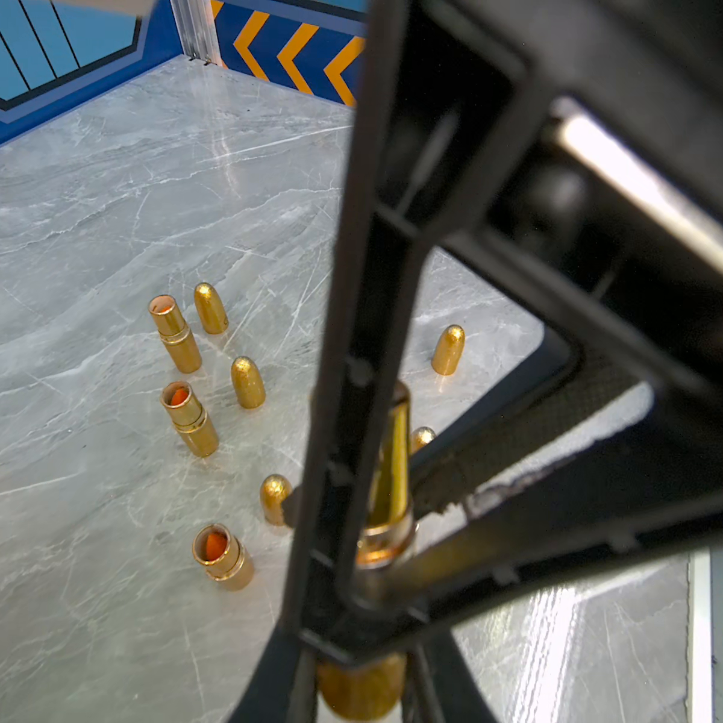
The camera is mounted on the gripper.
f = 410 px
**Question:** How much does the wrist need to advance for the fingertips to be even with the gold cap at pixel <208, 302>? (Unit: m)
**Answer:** 0.216 metres.

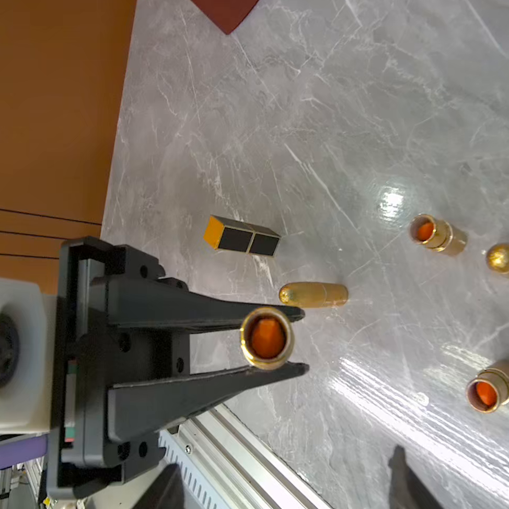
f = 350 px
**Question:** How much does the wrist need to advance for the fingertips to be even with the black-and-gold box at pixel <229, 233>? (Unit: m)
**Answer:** 0.232 metres.

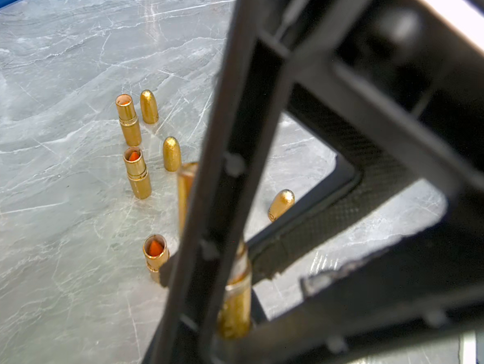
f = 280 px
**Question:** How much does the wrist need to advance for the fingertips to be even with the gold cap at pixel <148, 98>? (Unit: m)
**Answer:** 0.237 metres.

